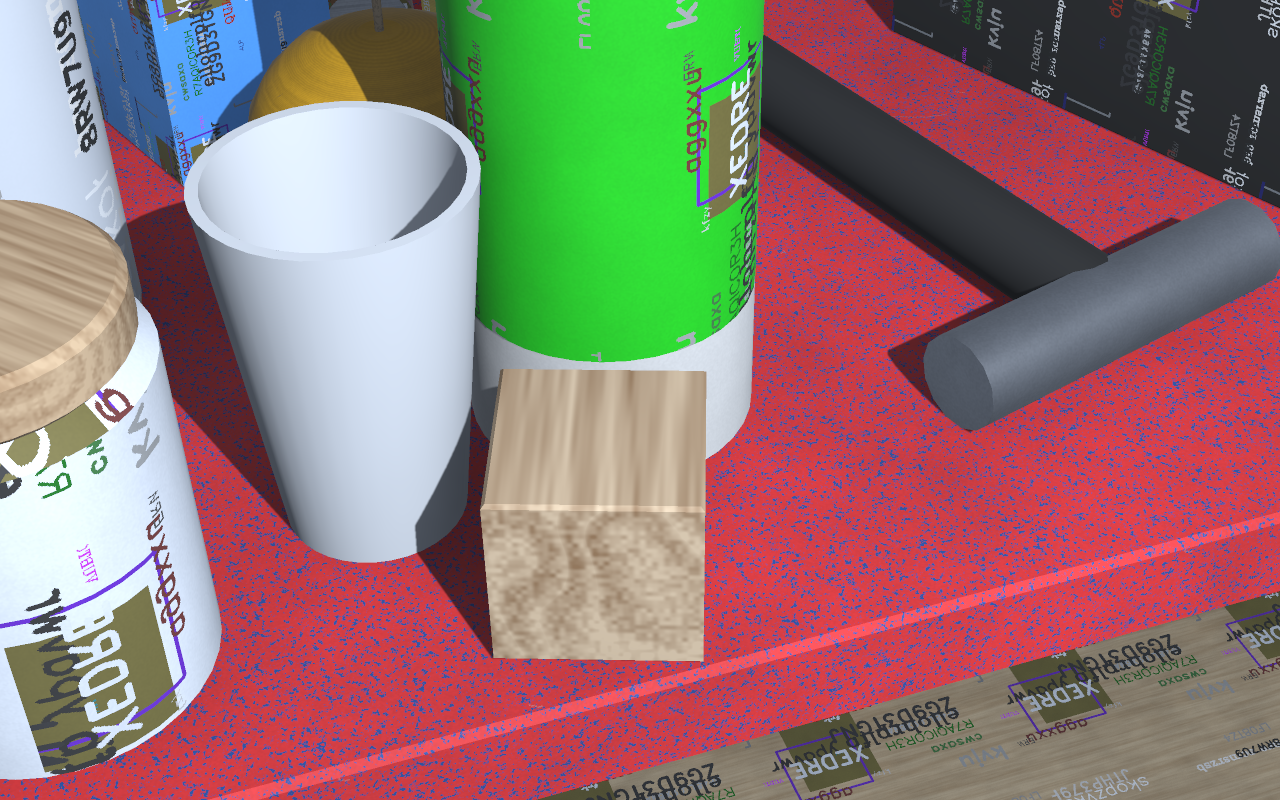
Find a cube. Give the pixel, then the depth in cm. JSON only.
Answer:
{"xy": [596, 515], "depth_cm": 40.4}

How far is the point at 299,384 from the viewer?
0.418 meters

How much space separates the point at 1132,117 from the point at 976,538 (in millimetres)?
199

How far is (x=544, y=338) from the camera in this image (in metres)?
0.455

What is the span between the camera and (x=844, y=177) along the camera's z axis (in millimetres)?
575

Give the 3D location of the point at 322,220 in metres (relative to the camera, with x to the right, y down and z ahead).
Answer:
(-0.077, -0.043, 0.454)

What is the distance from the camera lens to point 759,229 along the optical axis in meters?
0.570

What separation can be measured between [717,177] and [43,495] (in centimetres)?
16.8

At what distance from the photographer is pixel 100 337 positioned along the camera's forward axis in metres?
0.358

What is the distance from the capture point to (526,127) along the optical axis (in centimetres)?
41.8

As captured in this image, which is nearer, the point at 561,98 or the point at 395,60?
the point at 561,98

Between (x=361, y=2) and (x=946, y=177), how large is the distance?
213mm

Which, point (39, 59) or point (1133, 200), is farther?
point (1133, 200)

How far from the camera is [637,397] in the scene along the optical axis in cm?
43.2

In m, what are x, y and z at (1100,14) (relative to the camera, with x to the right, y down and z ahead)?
(0.145, -0.122, 0.592)

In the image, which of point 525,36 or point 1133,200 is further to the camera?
point 1133,200

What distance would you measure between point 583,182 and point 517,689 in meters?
0.116

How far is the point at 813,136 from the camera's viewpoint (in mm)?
580
